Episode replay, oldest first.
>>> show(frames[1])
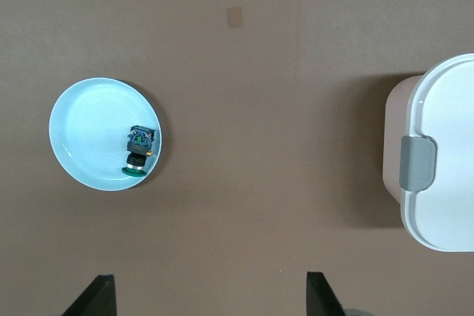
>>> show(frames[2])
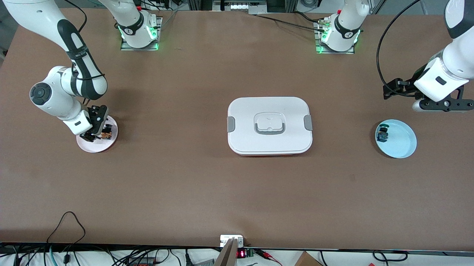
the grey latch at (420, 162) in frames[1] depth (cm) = 36
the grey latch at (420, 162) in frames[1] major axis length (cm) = 6
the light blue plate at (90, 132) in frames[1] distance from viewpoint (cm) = 54
